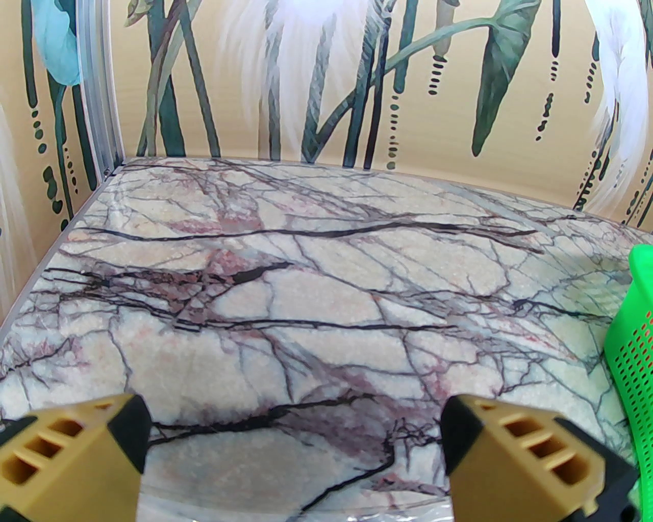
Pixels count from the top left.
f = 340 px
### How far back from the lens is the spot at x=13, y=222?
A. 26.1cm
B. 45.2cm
A. 26.1cm

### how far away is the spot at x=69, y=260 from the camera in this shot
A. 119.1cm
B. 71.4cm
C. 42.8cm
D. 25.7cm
D. 25.7cm

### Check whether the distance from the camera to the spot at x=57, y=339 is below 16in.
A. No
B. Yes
B. Yes

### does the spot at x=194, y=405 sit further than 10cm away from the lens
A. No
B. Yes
B. Yes

